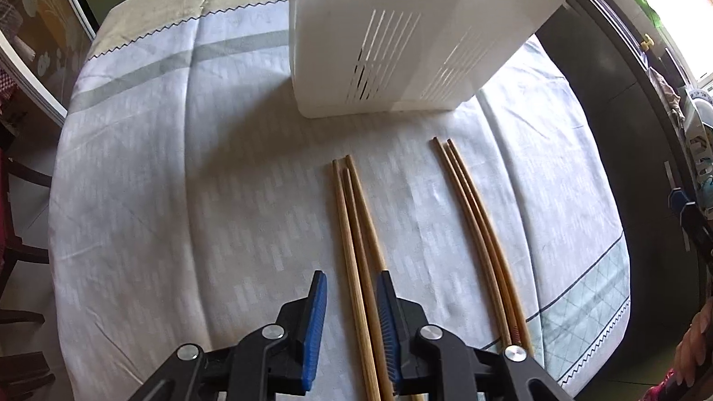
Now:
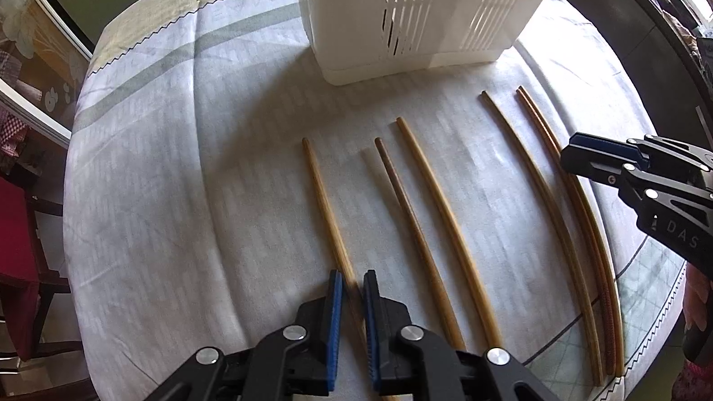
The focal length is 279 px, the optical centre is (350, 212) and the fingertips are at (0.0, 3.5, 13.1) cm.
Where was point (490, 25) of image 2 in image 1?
[449, 83]
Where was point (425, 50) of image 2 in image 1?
[388, 98]
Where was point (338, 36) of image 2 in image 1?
[313, 80]
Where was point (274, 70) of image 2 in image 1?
[258, 94]
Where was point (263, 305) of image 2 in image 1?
[224, 295]
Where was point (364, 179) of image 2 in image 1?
[317, 202]
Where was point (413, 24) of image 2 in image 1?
[379, 77]
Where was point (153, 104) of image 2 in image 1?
[148, 104]
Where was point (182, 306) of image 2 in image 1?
[155, 287]
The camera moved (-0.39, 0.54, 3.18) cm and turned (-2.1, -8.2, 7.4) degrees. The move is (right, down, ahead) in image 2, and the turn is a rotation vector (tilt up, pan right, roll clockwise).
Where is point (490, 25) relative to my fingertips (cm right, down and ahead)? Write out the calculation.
Same point in image 1: (449, 83)
Lens distortion: too large to triangulate
Depth ≈ 11.9 cm
Right of the camera ≈ 8.1 cm
Down from the camera ≈ -10.8 cm
Offset = (right, down, depth) − fingertips = (8.1, -10.8, 11.9) − (0.0, 3.5, 13.1) = (8.1, -14.3, -1.2) cm
Between the fingers? no
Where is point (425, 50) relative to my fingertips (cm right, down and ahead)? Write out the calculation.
Same point in image 1: (388, 98)
Lens distortion: too large to triangulate
Depth ≈ 13.7 cm
Right of the camera ≈ 4.3 cm
Down from the camera ≈ -9.3 cm
Offset = (right, down, depth) − fingertips = (4.3, -9.3, 13.7) − (0.0, 3.5, 13.1) = (4.3, -12.8, 0.6) cm
Between the fingers? no
